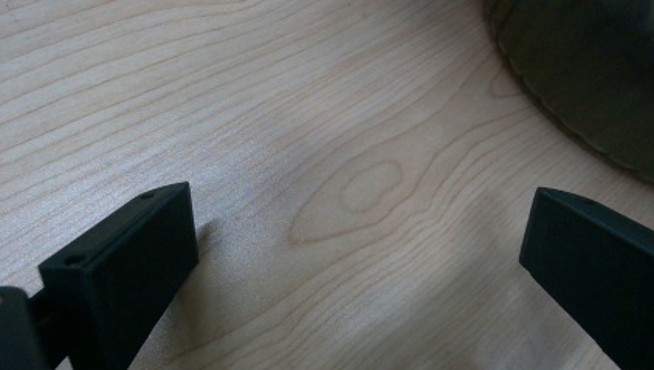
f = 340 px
The spot at pixel (48, 191) lies at roughly 0.099 meters from the camera.
Relative to the camera, the spot at pixel (76, 27) sits at a depth of 0.124 meters.
The picture puts the spot at pixel (442, 219) at a depth of 0.109 meters.
As for the spot at pixel (250, 344) and the spot at pixel (544, 177), the farther away is the spot at pixel (544, 177).
Measured from the camera, the spot at pixel (572, 284) is 0.075 meters away.
The distance between the lens and the spot at pixel (75, 25) is 0.124 meters.
